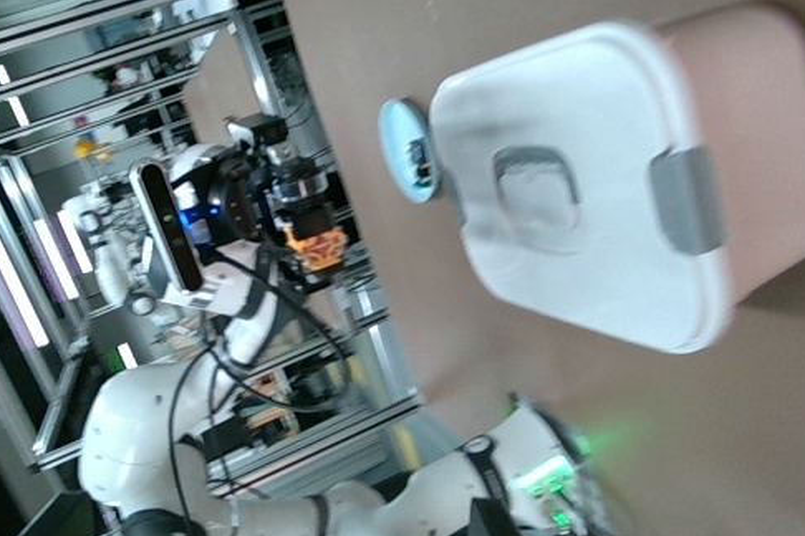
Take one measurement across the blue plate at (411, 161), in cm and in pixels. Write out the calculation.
Real size ≈ 18.0 cm
Edges: (396, 100), (420, 202)
Size in pixels = sqrt((420 - 396)^2 + (202 - 100)^2) = 105 px
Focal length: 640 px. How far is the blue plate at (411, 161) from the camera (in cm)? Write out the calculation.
Depth = focal length * real size / size in pixels = 640 * 18.0 / 105 = 109.7 cm
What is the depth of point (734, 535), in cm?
70.6
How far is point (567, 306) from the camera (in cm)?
55.4
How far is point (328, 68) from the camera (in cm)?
137.9
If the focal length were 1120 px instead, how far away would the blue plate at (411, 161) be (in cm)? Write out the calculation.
Depth = focal length * real size / size in pixels = 1120 * 18.0 / 105 = 192.0 cm
